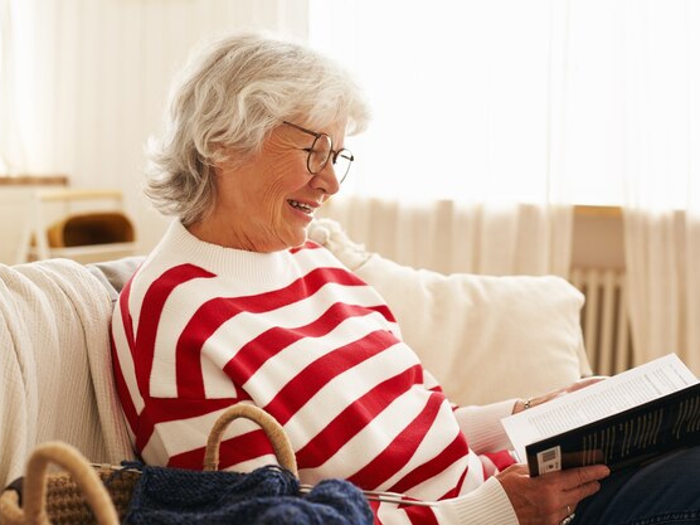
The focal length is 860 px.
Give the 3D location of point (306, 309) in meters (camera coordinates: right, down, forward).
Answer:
(-0.07, 0.08, 1.40)

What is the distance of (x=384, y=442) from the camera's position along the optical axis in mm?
1268

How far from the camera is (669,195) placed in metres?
2.74

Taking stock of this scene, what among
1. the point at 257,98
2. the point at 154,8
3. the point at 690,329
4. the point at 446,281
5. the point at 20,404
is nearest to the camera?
the point at 20,404

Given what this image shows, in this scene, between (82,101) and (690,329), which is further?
(82,101)

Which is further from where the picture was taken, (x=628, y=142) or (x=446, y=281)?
(x=628, y=142)

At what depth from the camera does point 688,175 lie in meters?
2.70

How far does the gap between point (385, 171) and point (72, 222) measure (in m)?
1.33

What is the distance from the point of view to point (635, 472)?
1.30 m

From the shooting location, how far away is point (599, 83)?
2.83m

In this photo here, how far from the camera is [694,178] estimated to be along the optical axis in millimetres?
2705

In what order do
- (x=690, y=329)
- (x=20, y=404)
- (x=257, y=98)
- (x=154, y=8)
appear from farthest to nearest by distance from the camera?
(x=154, y=8), (x=690, y=329), (x=257, y=98), (x=20, y=404)

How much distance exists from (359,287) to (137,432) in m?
0.51

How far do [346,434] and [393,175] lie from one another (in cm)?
202

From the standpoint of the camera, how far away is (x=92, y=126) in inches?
157

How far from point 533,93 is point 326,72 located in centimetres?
171

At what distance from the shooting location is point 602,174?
9.43 ft

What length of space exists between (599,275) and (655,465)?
1715 mm

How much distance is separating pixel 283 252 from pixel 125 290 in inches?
11.3

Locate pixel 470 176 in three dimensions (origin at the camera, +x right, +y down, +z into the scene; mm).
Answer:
(427, -304, 3051)

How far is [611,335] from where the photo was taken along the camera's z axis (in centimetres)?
291

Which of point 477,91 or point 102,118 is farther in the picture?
point 102,118

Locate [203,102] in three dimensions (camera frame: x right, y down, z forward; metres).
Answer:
(-0.23, -0.25, 1.35)
